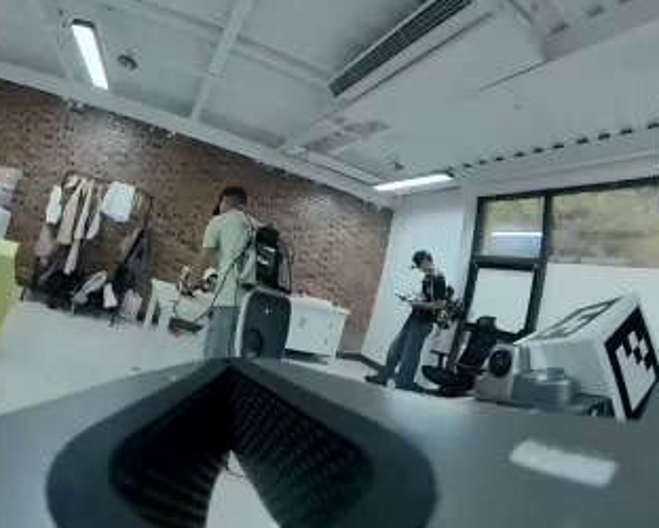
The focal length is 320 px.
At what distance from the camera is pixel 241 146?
3.954 m

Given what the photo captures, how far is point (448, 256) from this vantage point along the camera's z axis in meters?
4.550

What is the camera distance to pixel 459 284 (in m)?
4.376

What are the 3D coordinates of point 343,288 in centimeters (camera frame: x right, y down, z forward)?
(21.0, 36.5, 502.6)

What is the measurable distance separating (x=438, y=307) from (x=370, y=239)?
1767 mm

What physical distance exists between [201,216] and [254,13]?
2535 mm

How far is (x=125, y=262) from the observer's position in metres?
2.964

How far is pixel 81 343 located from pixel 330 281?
11.255ft

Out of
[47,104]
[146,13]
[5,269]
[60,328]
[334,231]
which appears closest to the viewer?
[5,269]

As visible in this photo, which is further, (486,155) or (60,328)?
(486,155)

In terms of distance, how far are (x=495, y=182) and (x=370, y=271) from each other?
7.217ft

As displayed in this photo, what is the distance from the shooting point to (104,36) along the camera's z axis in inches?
83.66

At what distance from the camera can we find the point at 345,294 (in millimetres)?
5057

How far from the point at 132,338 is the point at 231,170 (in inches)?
96.34

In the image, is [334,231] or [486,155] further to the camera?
[334,231]

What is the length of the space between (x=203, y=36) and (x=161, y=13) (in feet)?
1.404

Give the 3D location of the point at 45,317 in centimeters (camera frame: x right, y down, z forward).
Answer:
(-260.6, 64.5, 227.6)

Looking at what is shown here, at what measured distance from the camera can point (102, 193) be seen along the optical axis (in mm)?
2759

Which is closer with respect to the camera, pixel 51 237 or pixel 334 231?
pixel 51 237

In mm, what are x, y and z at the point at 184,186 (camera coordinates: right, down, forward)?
(-1770, -950, 3629)

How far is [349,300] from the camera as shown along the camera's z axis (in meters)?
5.106

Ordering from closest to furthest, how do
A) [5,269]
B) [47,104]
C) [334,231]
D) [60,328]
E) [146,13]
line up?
[5,269], [146,13], [60,328], [47,104], [334,231]

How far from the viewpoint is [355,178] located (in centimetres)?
495.1
